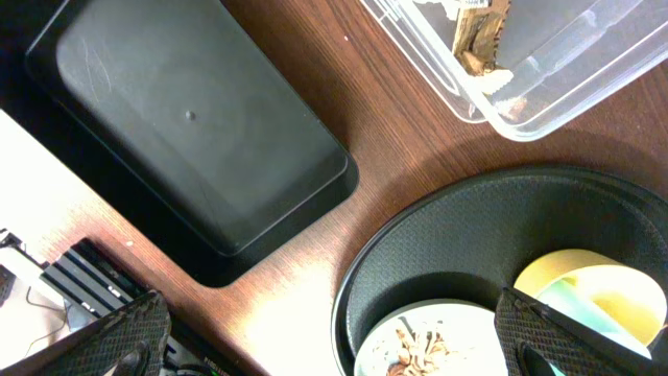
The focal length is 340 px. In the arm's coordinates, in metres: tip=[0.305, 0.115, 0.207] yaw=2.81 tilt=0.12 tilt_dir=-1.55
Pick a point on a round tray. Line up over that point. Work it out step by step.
Round tray: at (453, 250)
Spot straight below the gripper: (344, 147)
Gap right in the image ≈ 0.109 m
Gap up in the image ≈ -0.104 m
Image right, in the arm's axes = (cos(yaw), sin(yaw)) = (cos(2.81), sin(2.81)) = (-0.946, 0.326)
Image up, in the arm's axes = (-sin(yaw), cos(yaw)) = (-0.326, -0.946)
Move = gap right * image right + gap up * image up = 0.109 * (-0.946, 0.326) + (-0.104) * (-0.326, -0.946) = (-0.069, 0.134) m
New position = tip + move = (0.305, 0.115) + (-0.069, 0.134) = (0.236, 0.249) m
Length of the move = sqrt((-0.069)^2 + 0.134^2) = 0.151 m
Lined up already (within 0.02 m)? 0.151 >= 0.02, so no
